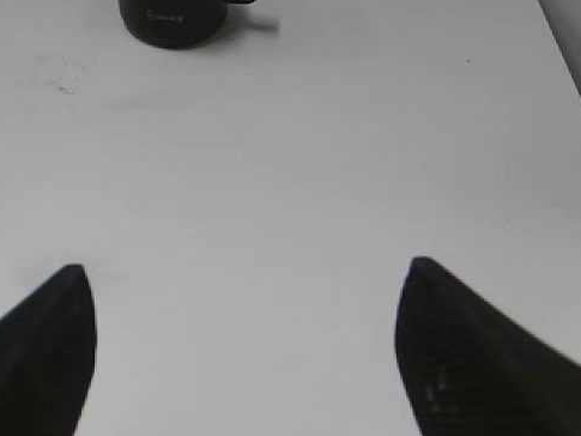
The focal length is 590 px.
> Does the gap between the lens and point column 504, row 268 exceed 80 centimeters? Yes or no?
no
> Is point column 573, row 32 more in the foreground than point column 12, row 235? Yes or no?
no
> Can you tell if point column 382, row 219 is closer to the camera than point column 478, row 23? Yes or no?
yes
